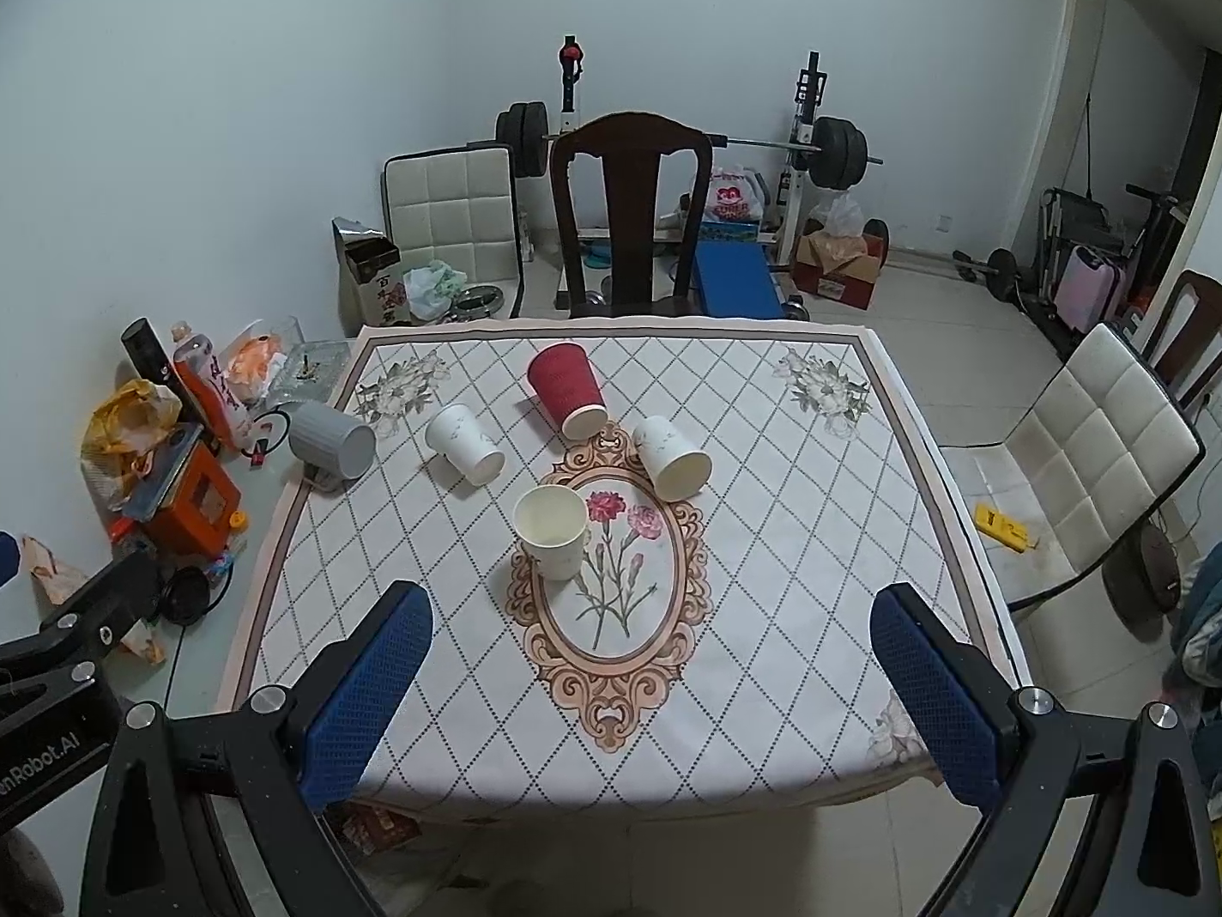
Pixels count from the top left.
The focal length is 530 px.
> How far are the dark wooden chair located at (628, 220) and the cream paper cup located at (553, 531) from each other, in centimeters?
They're about 106.1 centimeters apart.
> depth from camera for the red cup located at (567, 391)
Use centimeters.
Roughly 65.4 centimeters.
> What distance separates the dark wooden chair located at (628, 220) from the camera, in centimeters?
133.1 centimeters, roughly.
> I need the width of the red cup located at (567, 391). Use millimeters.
That'd be about 80 millimeters.
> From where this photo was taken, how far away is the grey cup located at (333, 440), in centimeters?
57.0 centimeters from the camera.
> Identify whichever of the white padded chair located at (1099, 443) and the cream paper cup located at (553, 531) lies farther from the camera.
I think the white padded chair.
